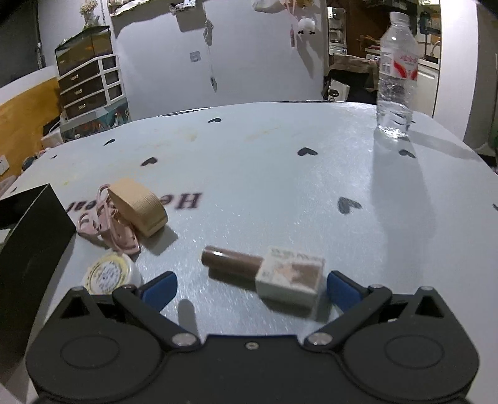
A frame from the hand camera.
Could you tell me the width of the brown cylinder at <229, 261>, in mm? 16mm
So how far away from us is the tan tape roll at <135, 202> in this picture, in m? 0.182m
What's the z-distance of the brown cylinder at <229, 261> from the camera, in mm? 157mm
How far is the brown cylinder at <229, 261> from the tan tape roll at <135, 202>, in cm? 9.9cm
